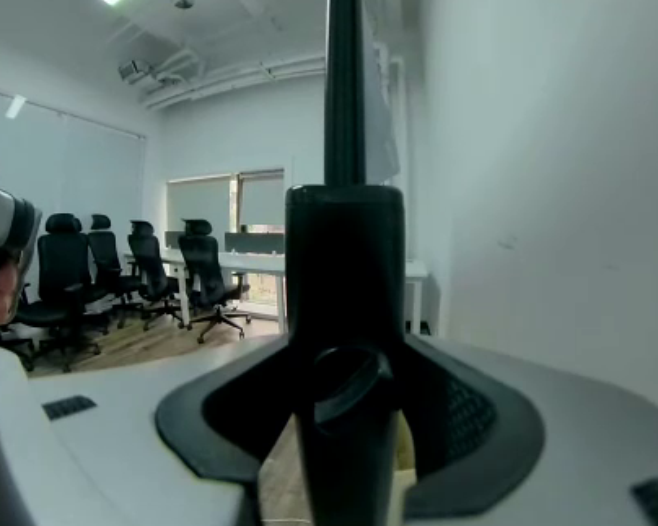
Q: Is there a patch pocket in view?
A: No.
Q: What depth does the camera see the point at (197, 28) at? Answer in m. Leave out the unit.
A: 2.00
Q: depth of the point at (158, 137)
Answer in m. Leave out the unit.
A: 2.90
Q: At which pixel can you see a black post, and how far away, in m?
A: (344, 240), 0.08 metres
